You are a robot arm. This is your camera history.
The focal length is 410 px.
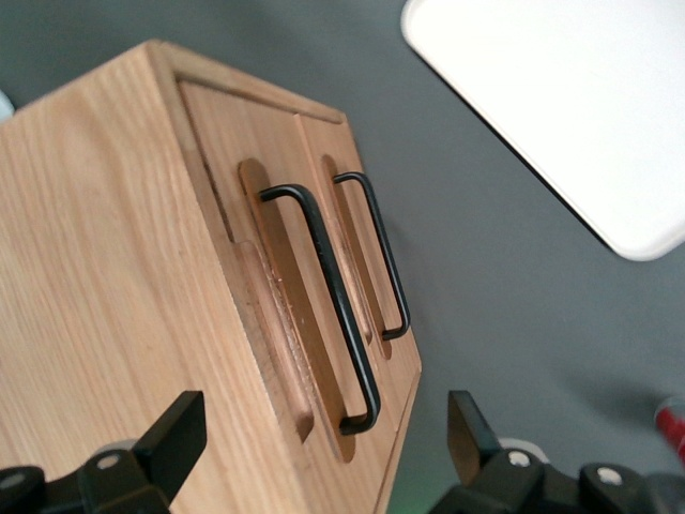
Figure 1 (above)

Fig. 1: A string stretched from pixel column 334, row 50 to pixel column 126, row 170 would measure 14.3 in.
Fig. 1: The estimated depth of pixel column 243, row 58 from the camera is 20.7 in.
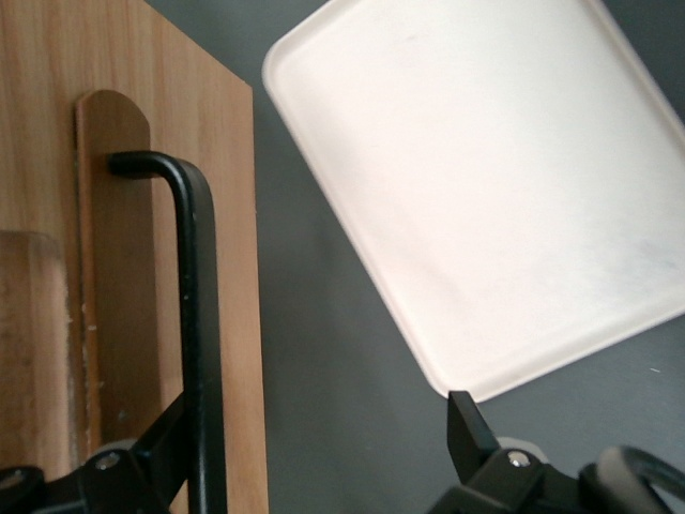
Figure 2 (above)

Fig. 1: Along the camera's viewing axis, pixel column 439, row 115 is 18.7 in out.
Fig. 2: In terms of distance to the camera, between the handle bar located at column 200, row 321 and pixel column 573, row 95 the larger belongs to pixel column 573, row 95.
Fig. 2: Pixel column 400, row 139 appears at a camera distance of 14.9 in.
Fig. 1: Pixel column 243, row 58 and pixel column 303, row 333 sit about 16.5 in from each other.
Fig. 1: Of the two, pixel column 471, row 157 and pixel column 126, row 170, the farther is pixel column 471, row 157.
